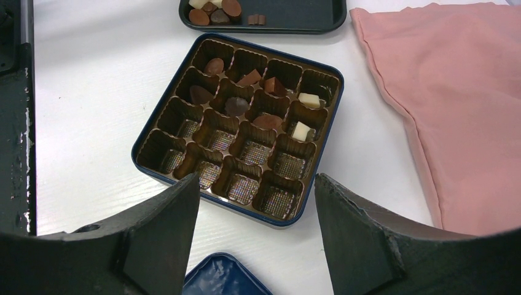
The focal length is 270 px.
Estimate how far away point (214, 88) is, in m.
0.323
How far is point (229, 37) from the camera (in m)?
0.315
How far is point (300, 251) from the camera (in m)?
0.285
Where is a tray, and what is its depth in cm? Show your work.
Location: (254, 165)
Endpoints: (164, 93), (321, 154)
Span in pixels = sqrt((321 - 164)**2 + (154 - 93)**2) = 168 px
True span ~ 18.2 cm
Distance = focal length * true span / span in pixels = 270 * 18.2 / 168 = 29.2 cm
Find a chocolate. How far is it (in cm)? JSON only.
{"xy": [214, 67], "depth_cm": 34.3}
